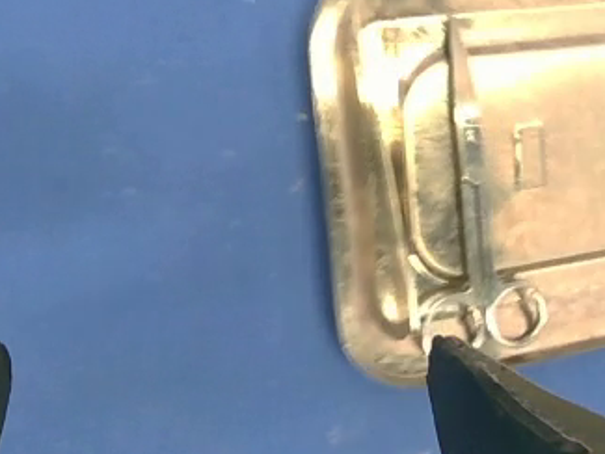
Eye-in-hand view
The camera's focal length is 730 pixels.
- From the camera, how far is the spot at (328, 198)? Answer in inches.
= 10.8
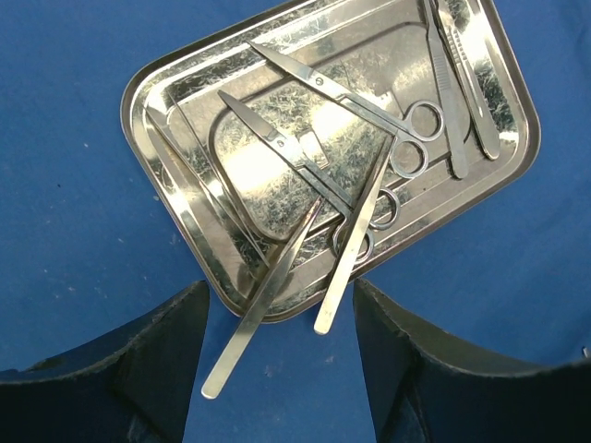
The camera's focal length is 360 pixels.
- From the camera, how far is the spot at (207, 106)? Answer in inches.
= 8.2
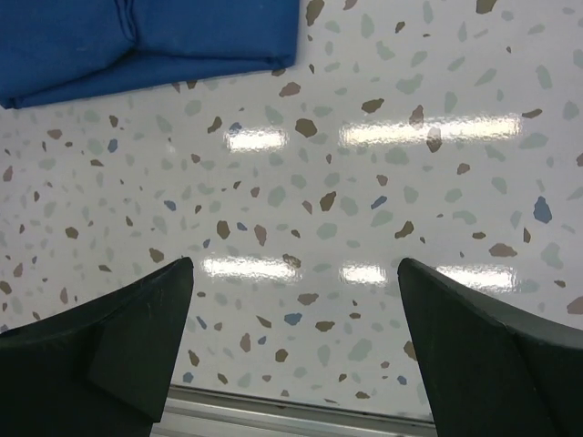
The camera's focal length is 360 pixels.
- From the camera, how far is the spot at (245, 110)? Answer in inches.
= 13.4
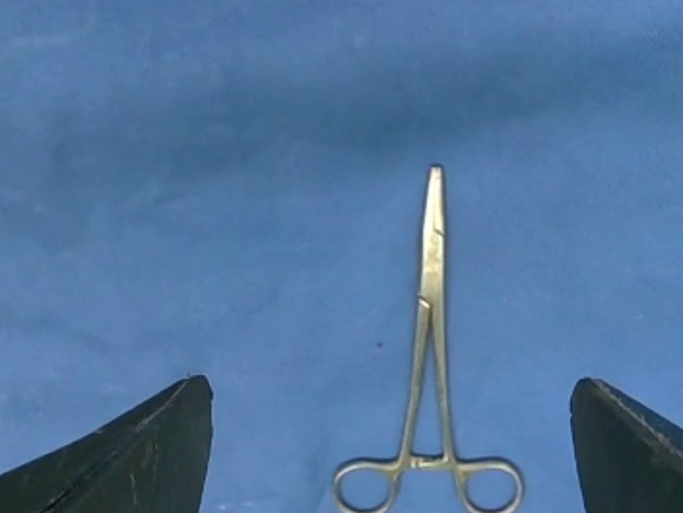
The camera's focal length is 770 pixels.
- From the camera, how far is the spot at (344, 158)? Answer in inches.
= 8.7
